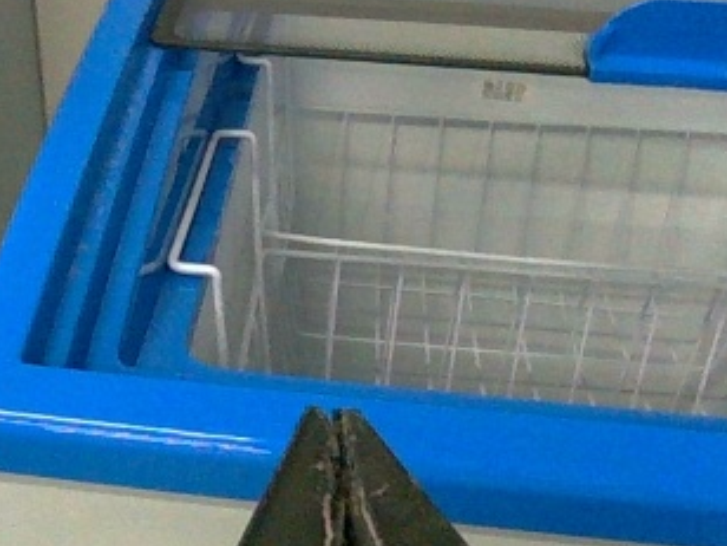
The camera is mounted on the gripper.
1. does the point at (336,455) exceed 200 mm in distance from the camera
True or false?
False
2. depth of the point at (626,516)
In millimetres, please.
It's roughly 280 mm from the lens.
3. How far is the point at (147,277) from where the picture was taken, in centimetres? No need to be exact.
The point at (147,277) sits about 38 cm away.
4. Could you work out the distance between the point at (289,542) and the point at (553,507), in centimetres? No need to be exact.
The distance is about 22 cm.
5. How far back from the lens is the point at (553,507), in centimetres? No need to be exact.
Roughly 28 cm from the viewpoint.
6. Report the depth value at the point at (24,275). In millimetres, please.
Depth: 317 mm.
